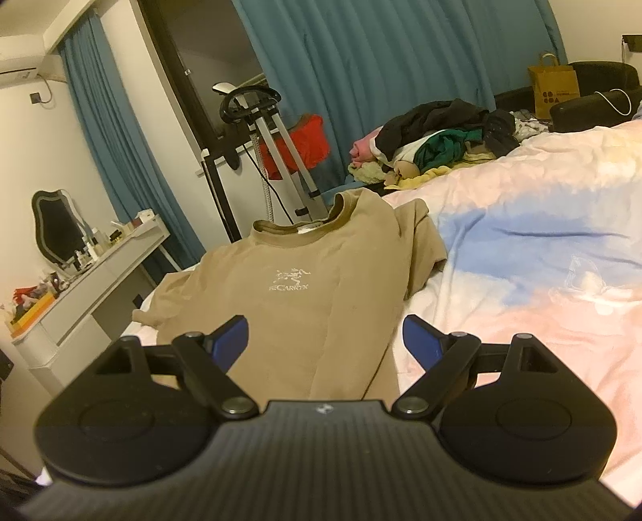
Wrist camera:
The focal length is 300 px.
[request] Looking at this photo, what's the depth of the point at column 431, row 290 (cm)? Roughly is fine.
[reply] 33 cm
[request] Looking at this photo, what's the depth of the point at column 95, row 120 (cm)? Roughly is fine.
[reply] 140 cm
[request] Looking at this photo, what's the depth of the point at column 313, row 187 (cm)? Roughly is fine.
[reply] 127 cm
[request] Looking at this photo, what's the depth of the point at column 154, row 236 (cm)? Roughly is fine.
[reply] 158 cm
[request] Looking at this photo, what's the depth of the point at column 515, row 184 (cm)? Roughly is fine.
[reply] 42 cm
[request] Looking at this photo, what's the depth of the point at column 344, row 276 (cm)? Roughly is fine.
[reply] 39 cm
